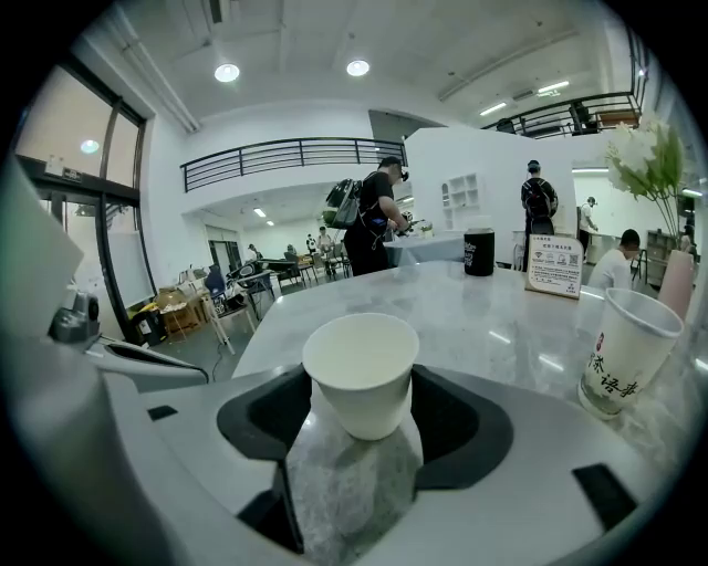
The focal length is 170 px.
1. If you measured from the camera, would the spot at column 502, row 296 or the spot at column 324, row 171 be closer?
The spot at column 502, row 296.
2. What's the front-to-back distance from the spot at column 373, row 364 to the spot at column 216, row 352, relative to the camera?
142.5 centimeters.
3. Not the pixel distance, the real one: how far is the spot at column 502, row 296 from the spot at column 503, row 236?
331.6 centimeters.
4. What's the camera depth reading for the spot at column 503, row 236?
238.4 centimeters.
